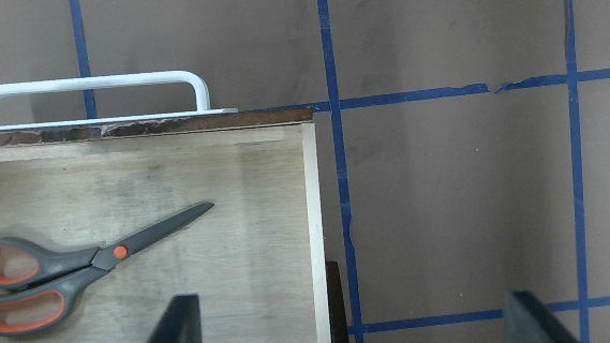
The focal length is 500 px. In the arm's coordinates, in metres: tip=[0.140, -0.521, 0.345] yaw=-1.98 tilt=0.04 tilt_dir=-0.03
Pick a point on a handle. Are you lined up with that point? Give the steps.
Handle: at (28, 312)
Going straight down, the gripper lands at: (329, 158)
Error right in the picture ≈ -0.232 m
Error up in the picture ≈ -0.095 m
Picture right, in the arm's axes = (cos(yaw), sin(yaw)) = (cos(-1.98), sin(-1.98)) = (-0.398, -0.917)
Picture up, in the arm's axes = (-sin(yaw), cos(yaw)) = (0.917, -0.398)
Move = error right * picture right + error up * picture up = -0.232 * (-0.398, -0.917) + (-0.095) * (0.917, -0.398) = (0.005, 0.251) m
Target = tip + move = (0.140, -0.521) + (0.005, 0.251) = (0.145, -0.270) m
Length of the move = sqrt(0.005^2 + 0.251^2) = 0.251 m
Lined up (within 0.02 m)? 0.251 >= 0.02, so no
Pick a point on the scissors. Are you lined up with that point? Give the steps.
Scissors: at (45, 281)
Going straight down, the gripper lands at: (329, 158)
Error right in the picture ≈ -0.217 m
Error up in the picture ≈ -0.071 m
Picture right, in the arm's axes = (cos(yaw), sin(yaw)) = (cos(-1.98), sin(-1.98)) = (-0.398, -0.917)
Picture up, in the arm's axes = (-sin(yaw), cos(yaw)) = (0.917, -0.398)
Move = error right * picture right + error up * picture up = -0.217 * (-0.398, -0.917) + (-0.071) * (0.917, -0.398) = (0.021, 0.227) m
Target = tip + move = (0.140, -0.521) + (0.021, 0.227) = (0.161, -0.294) m
Length of the move = sqrt(0.021^2 + 0.227^2) = 0.228 m
Lined up (within 0.02 m)? 0.228 >= 0.02, so no
